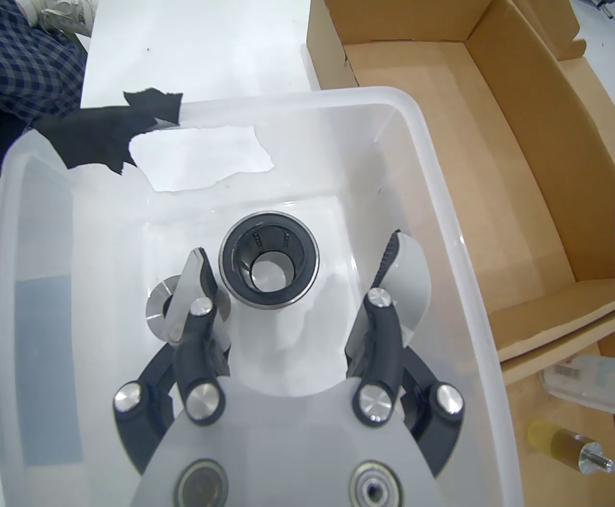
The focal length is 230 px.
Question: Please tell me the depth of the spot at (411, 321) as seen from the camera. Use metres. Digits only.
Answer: 0.085

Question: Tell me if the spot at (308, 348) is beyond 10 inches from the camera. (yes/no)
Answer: no

